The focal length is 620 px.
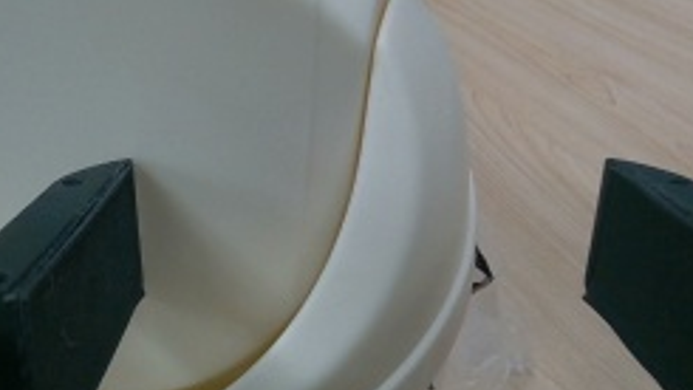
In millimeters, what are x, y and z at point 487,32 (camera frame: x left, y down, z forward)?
(-87, -101, 382)

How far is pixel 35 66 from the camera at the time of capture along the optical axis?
0.317 ft

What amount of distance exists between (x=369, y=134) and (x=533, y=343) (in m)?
0.185

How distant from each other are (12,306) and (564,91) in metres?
0.331

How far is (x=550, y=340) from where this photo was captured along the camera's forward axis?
251mm

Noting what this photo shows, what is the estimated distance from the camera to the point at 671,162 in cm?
30.8

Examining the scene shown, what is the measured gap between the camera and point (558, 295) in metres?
0.264

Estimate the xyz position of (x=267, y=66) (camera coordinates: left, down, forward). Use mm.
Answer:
(12, -19, 91)

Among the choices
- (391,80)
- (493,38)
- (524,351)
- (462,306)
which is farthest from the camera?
(493,38)

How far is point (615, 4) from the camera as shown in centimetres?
39.7

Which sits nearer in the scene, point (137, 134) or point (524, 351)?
point (137, 134)

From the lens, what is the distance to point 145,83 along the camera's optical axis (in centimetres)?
9.5

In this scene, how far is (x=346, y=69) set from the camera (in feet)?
0.297

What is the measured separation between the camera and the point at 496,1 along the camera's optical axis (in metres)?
0.404

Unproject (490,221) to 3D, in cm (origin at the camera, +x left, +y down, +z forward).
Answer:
(-6.6, 1.2, 28.9)

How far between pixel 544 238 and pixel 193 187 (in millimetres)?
213

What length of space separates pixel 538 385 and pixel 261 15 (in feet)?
0.654

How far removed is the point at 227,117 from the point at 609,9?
366 millimetres

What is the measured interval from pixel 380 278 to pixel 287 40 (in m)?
0.038

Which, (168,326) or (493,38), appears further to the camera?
(493,38)

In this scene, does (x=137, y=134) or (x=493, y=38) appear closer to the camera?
(x=137, y=134)

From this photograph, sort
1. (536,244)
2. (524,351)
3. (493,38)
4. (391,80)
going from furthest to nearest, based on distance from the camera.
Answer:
1. (493,38)
2. (536,244)
3. (524,351)
4. (391,80)

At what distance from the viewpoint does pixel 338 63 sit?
90 mm
